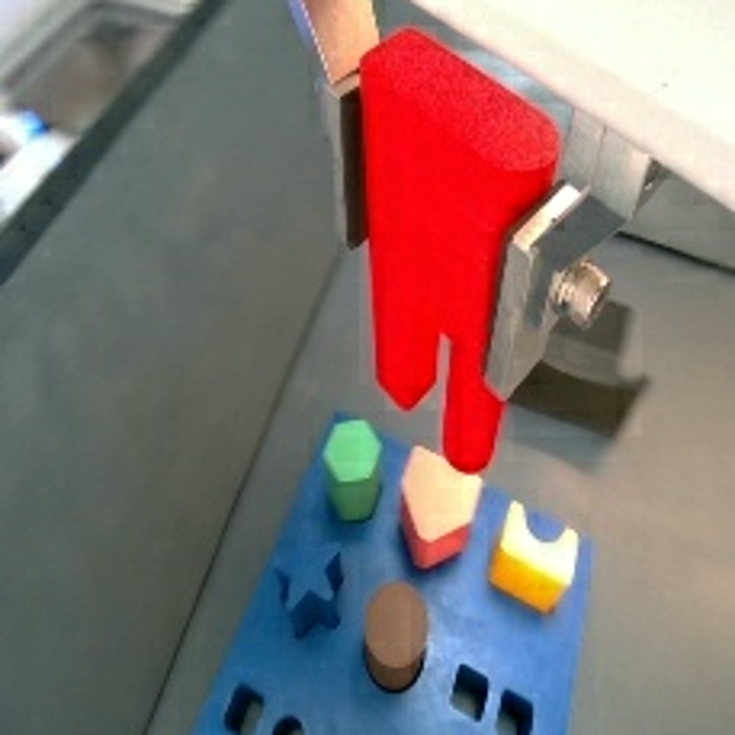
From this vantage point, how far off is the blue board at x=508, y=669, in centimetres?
It's about 35.1 cm away.

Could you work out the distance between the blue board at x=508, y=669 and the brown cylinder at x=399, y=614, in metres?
Roughly 0.094 m.

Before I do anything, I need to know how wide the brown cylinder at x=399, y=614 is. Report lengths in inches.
Just about 1.4 in.

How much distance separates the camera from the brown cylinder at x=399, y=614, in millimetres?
That's 315 mm.

